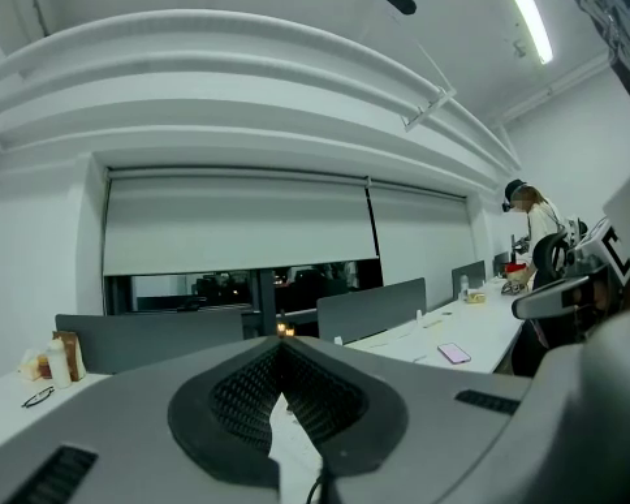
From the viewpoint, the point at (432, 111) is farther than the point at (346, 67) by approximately 248 millimetres.
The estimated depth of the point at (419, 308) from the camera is 1179 millimetres.
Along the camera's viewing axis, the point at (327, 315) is 879 millimetres out.
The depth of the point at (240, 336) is 697 millimetres.
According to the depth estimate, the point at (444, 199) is 1972 millimetres from the camera.
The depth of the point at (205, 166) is 937 millimetres.
